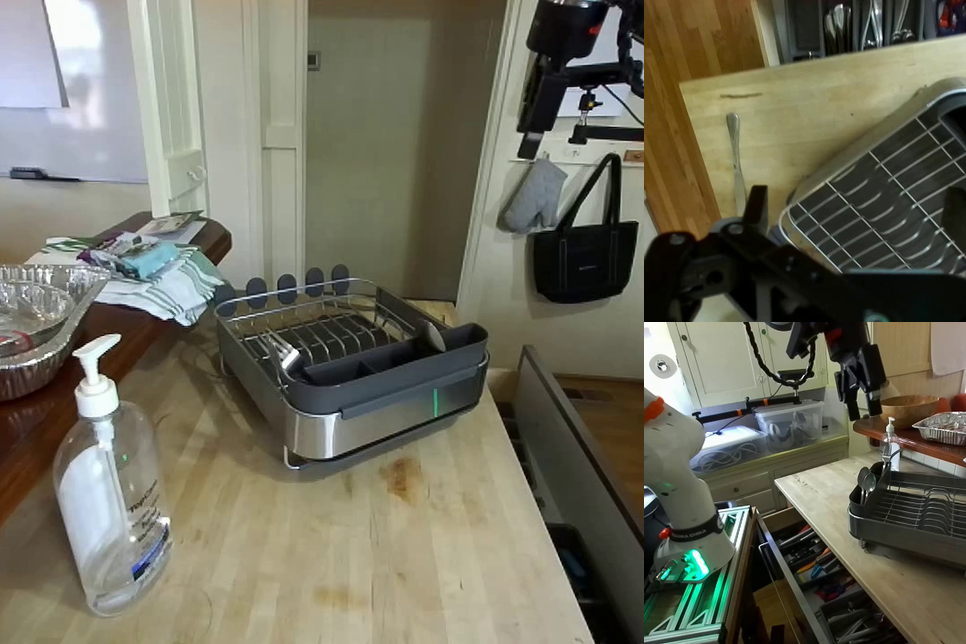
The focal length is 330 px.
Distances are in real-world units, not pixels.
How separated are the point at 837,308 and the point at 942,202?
1.664 feet

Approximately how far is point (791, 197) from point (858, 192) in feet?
0.405

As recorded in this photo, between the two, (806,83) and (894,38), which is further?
(894,38)

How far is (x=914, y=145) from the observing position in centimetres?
51.5

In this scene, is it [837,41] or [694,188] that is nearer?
[837,41]

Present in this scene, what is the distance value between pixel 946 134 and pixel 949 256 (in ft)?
0.686

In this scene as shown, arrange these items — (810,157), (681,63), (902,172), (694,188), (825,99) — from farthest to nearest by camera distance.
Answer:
1. (694,188)
2. (681,63)
3. (810,157)
4. (825,99)
5. (902,172)

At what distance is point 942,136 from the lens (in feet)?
1.641

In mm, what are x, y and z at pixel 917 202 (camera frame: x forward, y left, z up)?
(538, -182, -68)

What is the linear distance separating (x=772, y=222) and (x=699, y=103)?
0.289m

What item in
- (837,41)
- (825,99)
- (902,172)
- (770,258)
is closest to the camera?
(770,258)

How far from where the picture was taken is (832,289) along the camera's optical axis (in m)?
0.079

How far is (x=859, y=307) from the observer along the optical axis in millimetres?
72

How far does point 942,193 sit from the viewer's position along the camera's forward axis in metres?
0.529

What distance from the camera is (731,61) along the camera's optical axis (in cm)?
161.9

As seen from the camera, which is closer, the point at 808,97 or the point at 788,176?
the point at 808,97

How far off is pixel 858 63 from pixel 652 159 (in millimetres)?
1881

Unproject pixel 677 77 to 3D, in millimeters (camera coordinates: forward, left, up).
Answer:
(1746, 686, 452)

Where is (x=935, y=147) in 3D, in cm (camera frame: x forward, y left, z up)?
(51.1, -20.0, 2.0)

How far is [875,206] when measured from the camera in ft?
1.807

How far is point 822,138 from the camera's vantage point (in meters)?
0.597

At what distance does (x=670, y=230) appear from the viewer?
2353 mm

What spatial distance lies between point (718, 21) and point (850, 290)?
168.2cm
